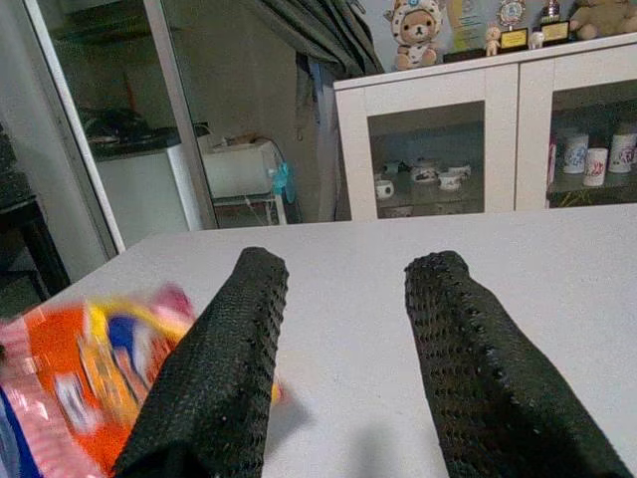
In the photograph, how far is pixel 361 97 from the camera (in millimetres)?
839

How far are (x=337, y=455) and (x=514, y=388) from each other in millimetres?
183

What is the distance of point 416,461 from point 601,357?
13.9cm

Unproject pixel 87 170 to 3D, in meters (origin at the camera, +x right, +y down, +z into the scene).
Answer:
(-0.752, -0.211, 1.317)

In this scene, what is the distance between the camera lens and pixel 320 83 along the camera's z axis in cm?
108.9

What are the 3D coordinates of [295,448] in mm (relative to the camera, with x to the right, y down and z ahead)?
(-12, 119, 223)

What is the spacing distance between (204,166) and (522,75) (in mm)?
907

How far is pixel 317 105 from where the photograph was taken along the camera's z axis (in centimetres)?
112.8

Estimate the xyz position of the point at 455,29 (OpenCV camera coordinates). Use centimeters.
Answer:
(32.4, -47.6, 92.4)

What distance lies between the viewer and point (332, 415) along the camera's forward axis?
240 millimetres

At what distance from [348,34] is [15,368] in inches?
39.20

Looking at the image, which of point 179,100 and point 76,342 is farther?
point 179,100

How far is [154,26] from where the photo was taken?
1.128 metres

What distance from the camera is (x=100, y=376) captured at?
184 mm

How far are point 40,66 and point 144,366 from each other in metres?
1.384

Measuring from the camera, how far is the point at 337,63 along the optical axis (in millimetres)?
1010

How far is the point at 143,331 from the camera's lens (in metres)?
0.208

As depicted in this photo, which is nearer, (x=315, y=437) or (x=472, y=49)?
(x=315, y=437)

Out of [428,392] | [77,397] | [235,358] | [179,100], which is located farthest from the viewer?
[179,100]

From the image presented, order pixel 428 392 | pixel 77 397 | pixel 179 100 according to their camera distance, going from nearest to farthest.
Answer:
1. pixel 428 392
2. pixel 77 397
3. pixel 179 100

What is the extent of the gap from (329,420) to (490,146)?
29.18 inches

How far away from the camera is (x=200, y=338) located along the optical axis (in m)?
0.066

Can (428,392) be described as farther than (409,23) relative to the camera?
No
